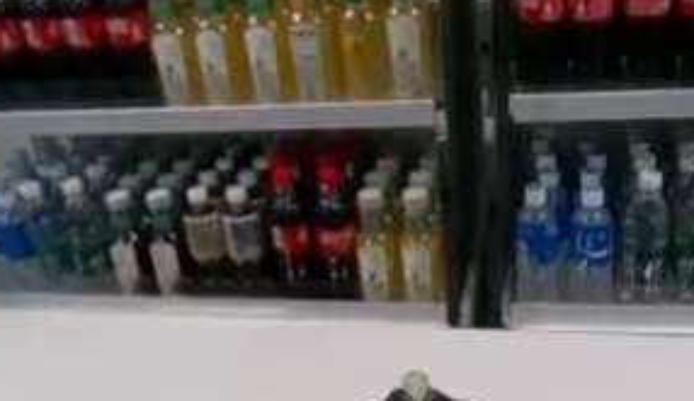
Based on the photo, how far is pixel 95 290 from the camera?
1429 mm

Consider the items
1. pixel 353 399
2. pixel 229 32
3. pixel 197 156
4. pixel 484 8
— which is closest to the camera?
pixel 353 399

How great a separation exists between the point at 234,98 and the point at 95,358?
806 millimetres

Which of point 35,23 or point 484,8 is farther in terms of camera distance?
point 35,23

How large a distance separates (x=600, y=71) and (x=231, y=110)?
54.2cm

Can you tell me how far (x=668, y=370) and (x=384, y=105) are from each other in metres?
0.80

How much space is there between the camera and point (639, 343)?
0.43 meters

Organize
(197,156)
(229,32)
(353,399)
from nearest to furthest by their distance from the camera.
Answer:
(353,399)
(229,32)
(197,156)

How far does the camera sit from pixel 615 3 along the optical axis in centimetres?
108.3

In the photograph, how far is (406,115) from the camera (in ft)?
3.84

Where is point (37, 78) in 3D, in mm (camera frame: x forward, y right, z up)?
(1338, -494, 193)

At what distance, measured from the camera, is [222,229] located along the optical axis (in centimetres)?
133.4

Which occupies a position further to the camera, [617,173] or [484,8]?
[617,173]

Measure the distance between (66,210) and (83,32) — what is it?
309mm

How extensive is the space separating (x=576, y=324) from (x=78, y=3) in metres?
0.89

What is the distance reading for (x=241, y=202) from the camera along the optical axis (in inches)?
51.53

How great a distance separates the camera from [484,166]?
3.589 feet

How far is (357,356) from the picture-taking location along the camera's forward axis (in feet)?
1.49

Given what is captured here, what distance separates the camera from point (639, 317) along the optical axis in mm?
1148

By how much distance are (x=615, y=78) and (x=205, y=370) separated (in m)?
0.84

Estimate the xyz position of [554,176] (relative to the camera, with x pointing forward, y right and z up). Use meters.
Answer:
(1.231, 0.323, 0.037)

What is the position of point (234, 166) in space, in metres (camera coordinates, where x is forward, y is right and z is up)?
(1.433, -0.194, 0.058)

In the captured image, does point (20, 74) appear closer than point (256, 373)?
No
